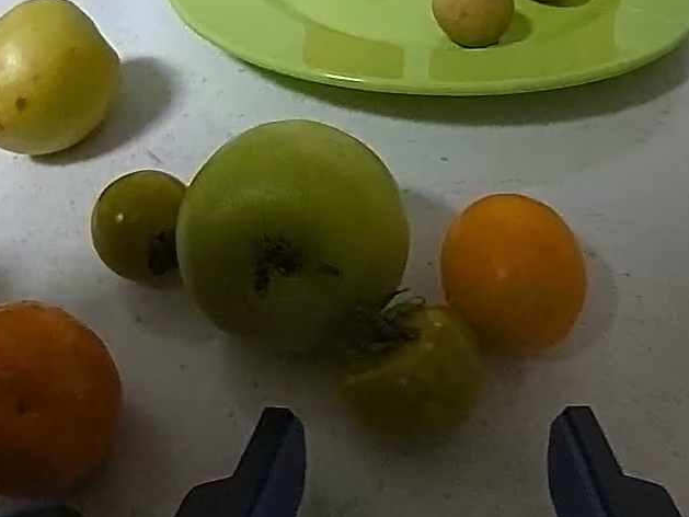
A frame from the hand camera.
Input: If every pixel's x were replaced by width minus x, which side would the orange fruit seen at (30, 395) land on, left or right?
Output: right
Input: Would a hand coming straight in from the right edge of the frame pass the green tomato seen at (413, 390)'s horizontal position before reaching the orange fruit seen at (30, 395)'s?
Output: yes
